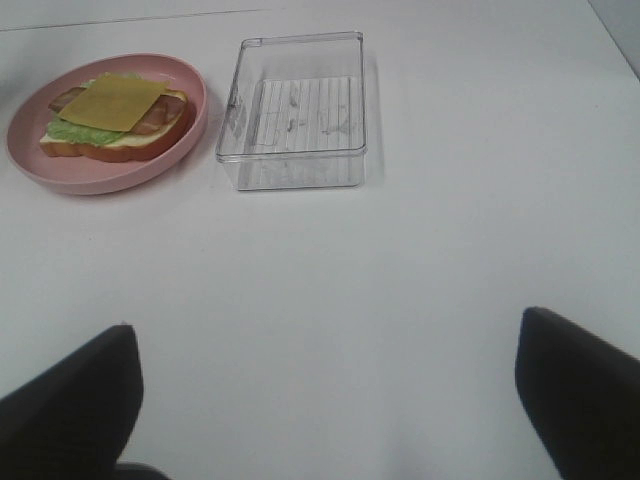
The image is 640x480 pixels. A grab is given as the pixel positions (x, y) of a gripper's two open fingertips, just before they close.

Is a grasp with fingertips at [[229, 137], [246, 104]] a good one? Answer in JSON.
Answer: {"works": false, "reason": "too_narrow"}

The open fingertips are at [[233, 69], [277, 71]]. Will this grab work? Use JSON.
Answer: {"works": false, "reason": "off_balance"}

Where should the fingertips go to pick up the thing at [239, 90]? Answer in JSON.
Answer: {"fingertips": [[213, 120], [263, 120]]}

